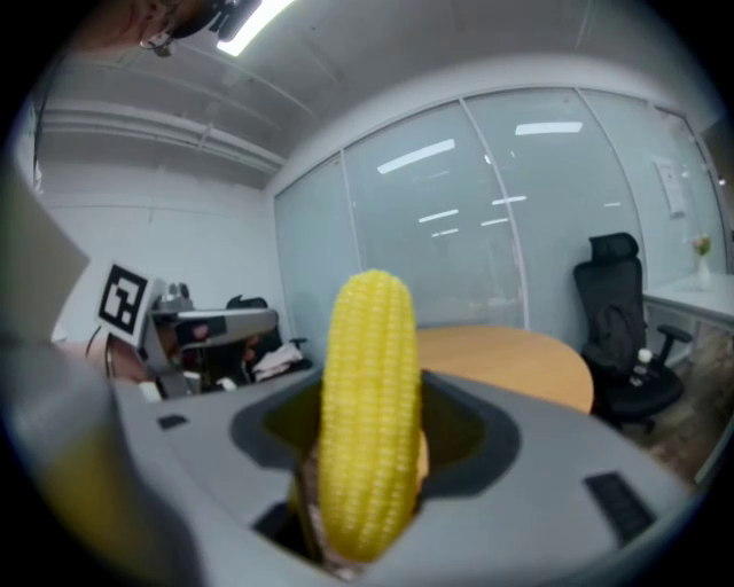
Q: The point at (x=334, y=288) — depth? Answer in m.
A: 1.52 meters
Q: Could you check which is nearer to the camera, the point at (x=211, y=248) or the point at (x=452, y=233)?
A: The point at (x=452, y=233)
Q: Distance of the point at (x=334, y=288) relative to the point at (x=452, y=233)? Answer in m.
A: 1.04 meters
